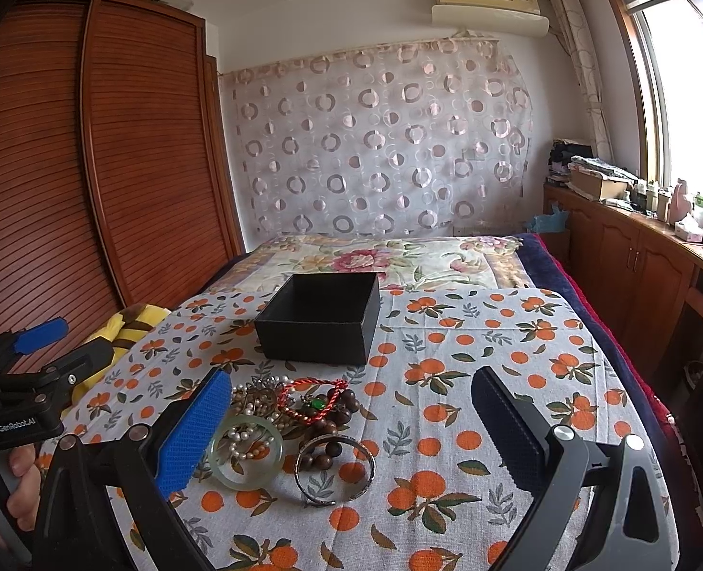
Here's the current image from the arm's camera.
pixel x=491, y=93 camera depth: 1.600 m
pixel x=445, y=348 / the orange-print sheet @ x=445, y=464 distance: 0.152 m
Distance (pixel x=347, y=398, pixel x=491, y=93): 2.233 m
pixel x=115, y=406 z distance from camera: 0.265 m
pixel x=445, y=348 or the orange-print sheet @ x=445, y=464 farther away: Pixel x=445, y=348
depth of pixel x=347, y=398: 0.263 m
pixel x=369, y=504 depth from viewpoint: 0.171 m
